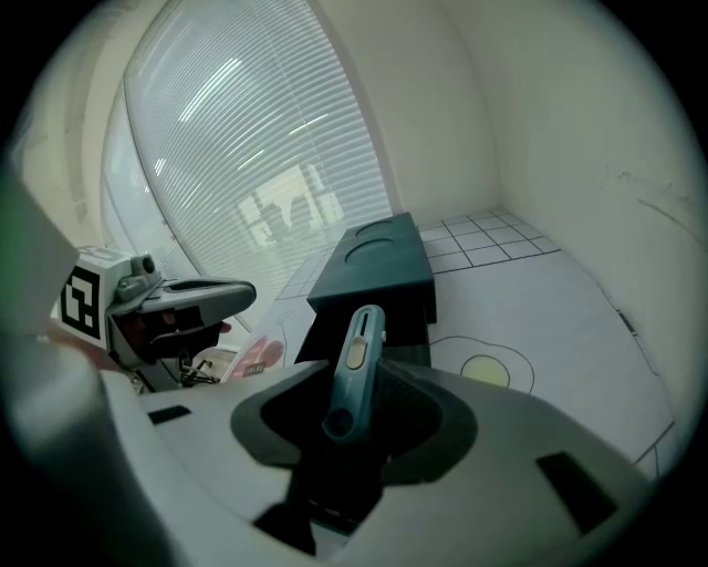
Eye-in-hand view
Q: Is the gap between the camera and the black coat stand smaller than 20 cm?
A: not in view
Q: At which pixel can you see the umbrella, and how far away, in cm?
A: no umbrella in view
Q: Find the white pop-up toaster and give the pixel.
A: not found
Q: Check which of the spot at pixel <449, 251> and the spot at pixel <479, 275> is farther from the camera.
A: the spot at pixel <449, 251>
Q: closer one? the spot at pixel <498, 253> / the spot at pixel <347, 156>
A: the spot at pixel <498, 253>
Q: Find the utility knife. Give the pixel, then the depth in cm.
A: <360, 331>, 11.8 cm
